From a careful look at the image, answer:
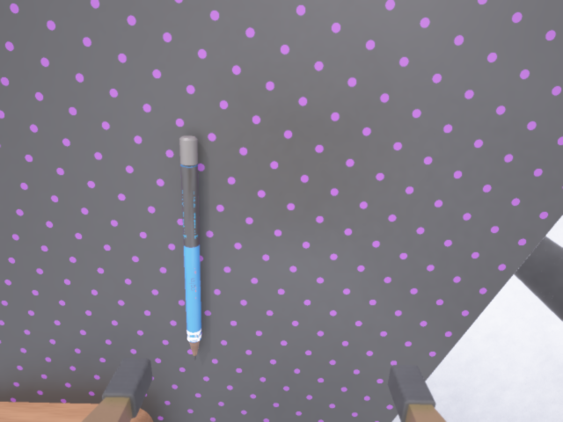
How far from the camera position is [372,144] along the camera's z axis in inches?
6.60

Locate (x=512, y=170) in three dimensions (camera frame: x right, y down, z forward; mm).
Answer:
(110, -19, 168)

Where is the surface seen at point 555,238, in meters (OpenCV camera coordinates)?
(0.700, 0.071, 0.905)

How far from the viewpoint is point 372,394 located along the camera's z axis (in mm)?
226

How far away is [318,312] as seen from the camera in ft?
0.67

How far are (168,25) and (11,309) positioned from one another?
0.633 feet

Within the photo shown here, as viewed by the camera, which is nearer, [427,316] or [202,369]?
[427,316]

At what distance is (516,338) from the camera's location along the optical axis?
3.360ft

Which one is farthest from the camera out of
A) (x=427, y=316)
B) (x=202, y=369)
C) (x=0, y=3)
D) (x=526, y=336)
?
(x=526, y=336)

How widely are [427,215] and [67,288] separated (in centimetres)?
20.7

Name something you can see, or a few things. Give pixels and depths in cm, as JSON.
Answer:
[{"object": "pen", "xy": [191, 238], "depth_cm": 18.3}]

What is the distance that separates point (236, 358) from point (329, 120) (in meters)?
0.15

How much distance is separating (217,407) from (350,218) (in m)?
0.16

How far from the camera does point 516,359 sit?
105.2 cm

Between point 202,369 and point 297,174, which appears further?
point 202,369

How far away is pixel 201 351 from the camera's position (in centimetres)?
22.1

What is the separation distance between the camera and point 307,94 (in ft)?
0.53

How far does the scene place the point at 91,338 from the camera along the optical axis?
0.22 metres
